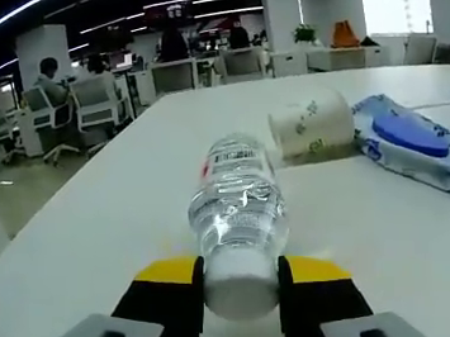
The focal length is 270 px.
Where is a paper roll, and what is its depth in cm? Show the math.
Pixel: (309, 126)
Endpoints: (272, 132), (351, 113)
Apparent size = sqrt((351 - 272)**2 + (132 - 113)**2) = 81 px
Physical size ~ 9.1 cm
Depth = focal length * physical size / apparent size = 270 * 9.1 / 81 = 30.3 cm
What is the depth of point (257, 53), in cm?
313.4
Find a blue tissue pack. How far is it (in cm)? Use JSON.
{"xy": [392, 138], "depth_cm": 26.3}
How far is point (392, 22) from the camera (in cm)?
375.1
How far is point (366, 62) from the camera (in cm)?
327.8
